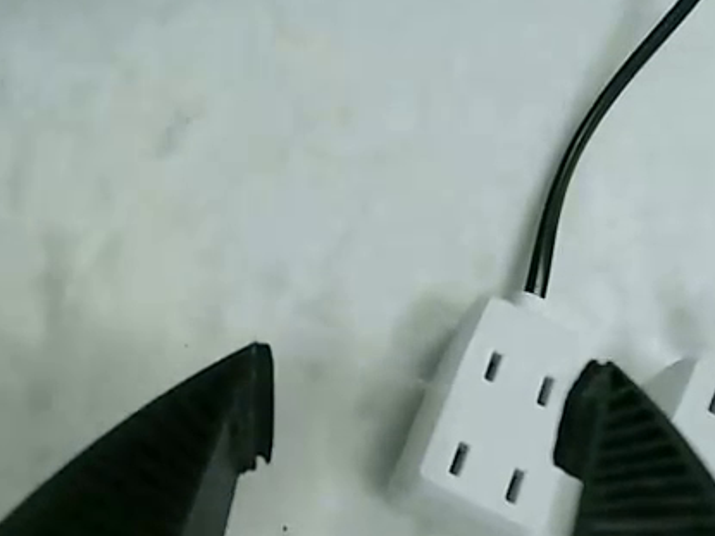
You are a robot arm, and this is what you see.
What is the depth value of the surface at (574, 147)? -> The surface at (574, 147) is at a depth of 0.207 m.
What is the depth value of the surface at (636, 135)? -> The surface at (636, 135) is at a depth of 0.215 m.
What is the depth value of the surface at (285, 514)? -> The surface at (285, 514) is at a depth of 0.172 m.
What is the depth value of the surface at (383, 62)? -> The surface at (383, 62) is at a depth of 0.220 m.
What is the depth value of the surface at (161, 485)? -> The surface at (161, 485) is at a depth of 0.097 m.
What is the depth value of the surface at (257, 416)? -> The surface at (257, 416) is at a depth of 0.125 m.
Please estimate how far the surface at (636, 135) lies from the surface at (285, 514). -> The distance separating the surface at (636, 135) and the surface at (285, 514) is roughly 0.133 m.
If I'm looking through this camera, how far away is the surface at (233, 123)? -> The surface at (233, 123) is at a depth of 0.209 m.
